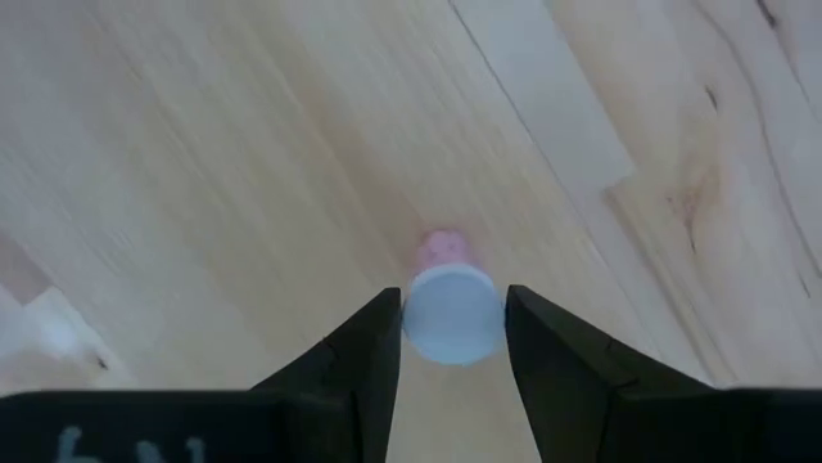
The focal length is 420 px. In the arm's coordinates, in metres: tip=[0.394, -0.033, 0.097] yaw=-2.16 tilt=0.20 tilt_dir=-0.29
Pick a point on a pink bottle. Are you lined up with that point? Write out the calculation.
Pink bottle: pixel (448, 309)
Going straight down, the gripper lands at: (453, 304)
Error right in the image ≈ -0.001 m
Error up in the image ≈ 0.000 m
Image right, in the arm's axes = (cos(yaw), sin(yaw)) = (cos(-2.16), sin(-2.16)) = (-0.556, -0.831)
Image up, in the arm's axes = (-sin(yaw), cos(yaw)) = (0.831, -0.556)
Move = error right · image right + error up · image up = -0.001 · (-0.556, -0.831) + 0.000 · (0.831, -0.556) = (0.001, 0.001) m
New position = tip + move = (0.394, -0.033) + (0.001, 0.001) = (0.395, -0.032) m
Length of the move = √(0.001² + 0.001²) = 0.001 m
Lined up (within 0.02 m)? 0.001 < 0.02, so yes
